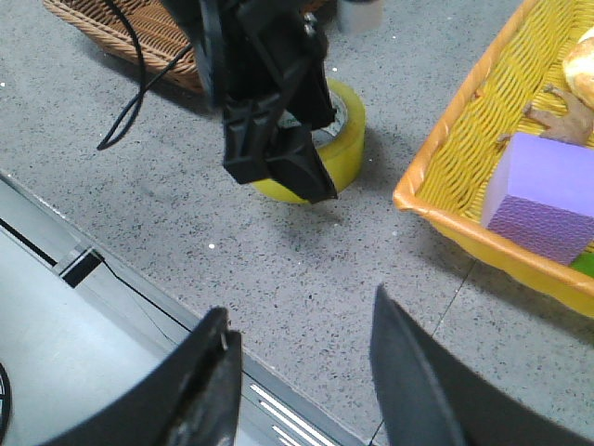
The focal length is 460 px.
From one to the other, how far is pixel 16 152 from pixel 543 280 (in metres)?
0.462

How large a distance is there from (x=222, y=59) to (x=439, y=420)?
20.2cm

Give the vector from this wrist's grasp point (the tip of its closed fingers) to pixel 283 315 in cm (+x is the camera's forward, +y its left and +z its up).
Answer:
(21.4, 1.1, -4.3)

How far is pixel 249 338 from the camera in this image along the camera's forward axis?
1.059ft

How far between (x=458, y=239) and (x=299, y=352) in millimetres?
131

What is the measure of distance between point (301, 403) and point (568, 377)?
0.173 meters

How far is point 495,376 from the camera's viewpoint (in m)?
0.297

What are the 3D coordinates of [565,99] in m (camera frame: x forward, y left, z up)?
(0.391, -0.230, 0.095)

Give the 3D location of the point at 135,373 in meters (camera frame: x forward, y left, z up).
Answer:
(1.196, 0.413, -0.417)

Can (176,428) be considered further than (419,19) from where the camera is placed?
No

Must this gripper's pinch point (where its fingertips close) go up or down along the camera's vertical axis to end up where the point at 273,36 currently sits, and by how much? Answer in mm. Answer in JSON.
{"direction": "up", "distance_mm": 125}

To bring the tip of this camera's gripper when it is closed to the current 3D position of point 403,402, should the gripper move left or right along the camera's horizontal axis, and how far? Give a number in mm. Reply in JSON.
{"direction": "right", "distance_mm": 18}

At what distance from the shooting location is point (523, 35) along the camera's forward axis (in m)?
0.414

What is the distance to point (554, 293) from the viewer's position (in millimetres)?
286

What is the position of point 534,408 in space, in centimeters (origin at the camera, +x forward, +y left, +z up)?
(28.5, -14.8, -12.1)

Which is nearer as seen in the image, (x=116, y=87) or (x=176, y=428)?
(x=176, y=428)

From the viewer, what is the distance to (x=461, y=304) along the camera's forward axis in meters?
0.327

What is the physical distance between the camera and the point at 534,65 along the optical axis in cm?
42.9

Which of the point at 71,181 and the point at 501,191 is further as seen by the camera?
the point at 71,181

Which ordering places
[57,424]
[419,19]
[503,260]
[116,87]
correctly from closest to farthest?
[503,260], [116,87], [419,19], [57,424]

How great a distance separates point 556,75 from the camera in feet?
1.451

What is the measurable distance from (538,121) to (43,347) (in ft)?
4.348

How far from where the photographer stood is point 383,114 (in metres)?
0.445

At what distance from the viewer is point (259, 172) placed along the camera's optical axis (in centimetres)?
26.3

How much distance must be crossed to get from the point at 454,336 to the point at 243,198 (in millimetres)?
199

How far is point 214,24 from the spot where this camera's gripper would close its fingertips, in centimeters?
16.3

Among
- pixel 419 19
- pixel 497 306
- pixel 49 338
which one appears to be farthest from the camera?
pixel 49 338
